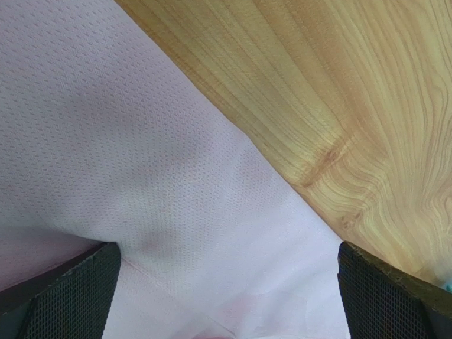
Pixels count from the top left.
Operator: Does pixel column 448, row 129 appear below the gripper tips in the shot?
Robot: No.
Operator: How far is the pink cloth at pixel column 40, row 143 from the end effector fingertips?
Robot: Approximately 7.6 centimetres.
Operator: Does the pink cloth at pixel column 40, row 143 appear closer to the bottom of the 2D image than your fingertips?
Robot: No.
